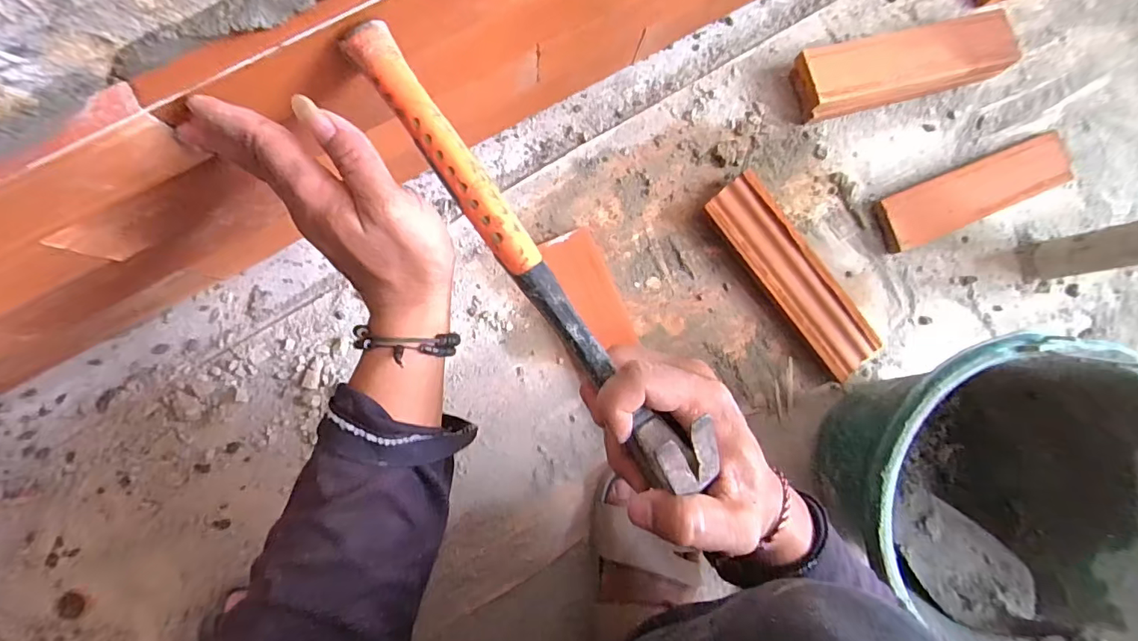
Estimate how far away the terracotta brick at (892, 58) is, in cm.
51.3
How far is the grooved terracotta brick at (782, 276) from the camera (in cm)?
50.6
